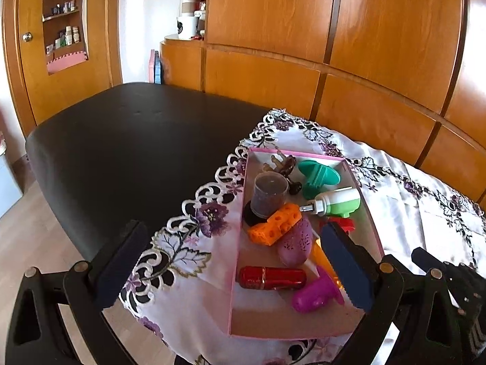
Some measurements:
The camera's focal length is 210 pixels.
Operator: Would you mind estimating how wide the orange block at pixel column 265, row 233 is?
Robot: 27 mm, roughly.
